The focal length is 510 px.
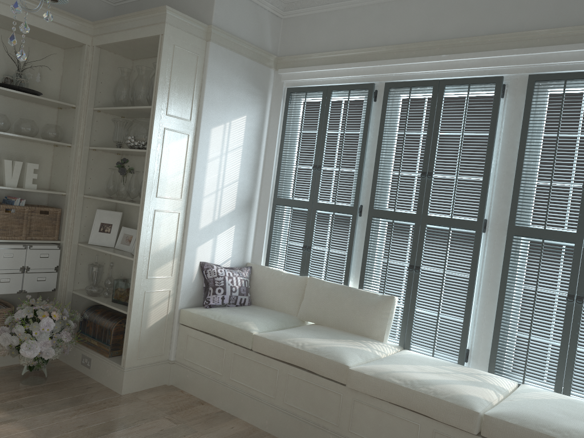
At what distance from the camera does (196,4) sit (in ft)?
13.2

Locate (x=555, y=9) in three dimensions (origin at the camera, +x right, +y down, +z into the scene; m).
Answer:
(1.65, -1.31, 3.16)

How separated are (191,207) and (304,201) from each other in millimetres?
931

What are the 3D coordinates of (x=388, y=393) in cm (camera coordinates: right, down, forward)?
(54, 98, 284)

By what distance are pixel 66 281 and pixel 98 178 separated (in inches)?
35.9

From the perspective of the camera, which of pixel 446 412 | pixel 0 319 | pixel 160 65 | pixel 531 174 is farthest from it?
pixel 0 319

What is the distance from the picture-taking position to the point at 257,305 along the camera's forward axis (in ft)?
14.1

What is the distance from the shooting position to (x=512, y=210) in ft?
10.6

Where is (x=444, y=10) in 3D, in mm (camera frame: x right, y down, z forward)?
(1087, -1485, 3604)

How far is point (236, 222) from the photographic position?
4.37m

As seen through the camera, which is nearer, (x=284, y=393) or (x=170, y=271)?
(x=284, y=393)

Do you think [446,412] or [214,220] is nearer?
[446,412]

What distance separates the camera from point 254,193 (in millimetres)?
4501

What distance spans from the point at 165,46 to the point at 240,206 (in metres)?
1.43

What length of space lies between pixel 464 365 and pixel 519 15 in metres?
2.35

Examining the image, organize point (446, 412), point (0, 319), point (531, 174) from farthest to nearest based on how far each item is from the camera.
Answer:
point (0, 319) > point (531, 174) > point (446, 412)

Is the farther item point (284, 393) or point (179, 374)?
point (179, 374)

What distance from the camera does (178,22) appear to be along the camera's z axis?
370cm

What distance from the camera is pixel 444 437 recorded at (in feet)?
8.75

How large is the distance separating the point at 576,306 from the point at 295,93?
8.77 ft

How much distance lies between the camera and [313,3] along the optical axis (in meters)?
4.29

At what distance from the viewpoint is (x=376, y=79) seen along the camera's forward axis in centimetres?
393

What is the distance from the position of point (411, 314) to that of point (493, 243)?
75 centimetres
